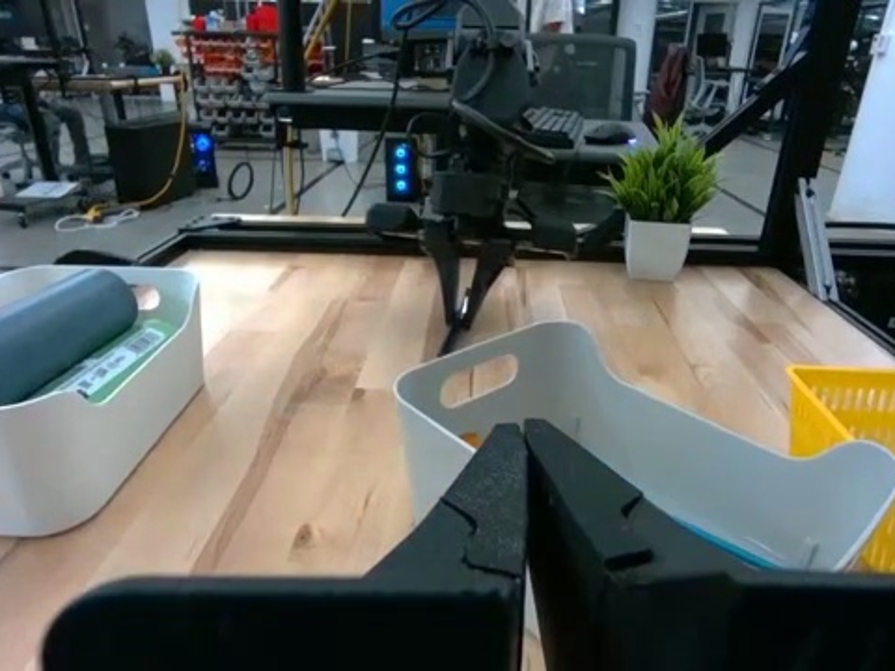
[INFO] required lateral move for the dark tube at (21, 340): left
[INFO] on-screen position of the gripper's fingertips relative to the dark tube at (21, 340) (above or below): below
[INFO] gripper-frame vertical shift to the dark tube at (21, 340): down 5.4 cm
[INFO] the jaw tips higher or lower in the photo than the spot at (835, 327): lower
